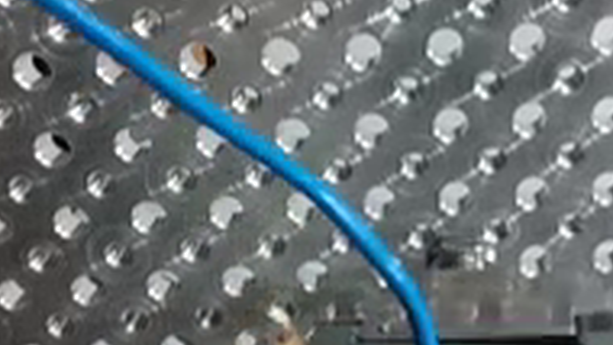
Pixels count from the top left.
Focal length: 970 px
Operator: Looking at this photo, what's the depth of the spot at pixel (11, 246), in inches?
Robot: Close to 10.7 inches.
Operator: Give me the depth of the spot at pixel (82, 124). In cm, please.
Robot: It's roughly 25.6 centimetres from the lens.
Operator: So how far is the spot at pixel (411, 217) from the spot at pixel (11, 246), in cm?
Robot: Roughly 10.6 centimetres in a straight line.
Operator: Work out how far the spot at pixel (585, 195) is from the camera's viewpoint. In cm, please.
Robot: 24.7 centimetres, roughly.
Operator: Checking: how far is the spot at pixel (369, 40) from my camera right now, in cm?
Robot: Estimated at 23.9 centimetres.
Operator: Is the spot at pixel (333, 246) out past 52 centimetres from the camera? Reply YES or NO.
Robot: NO
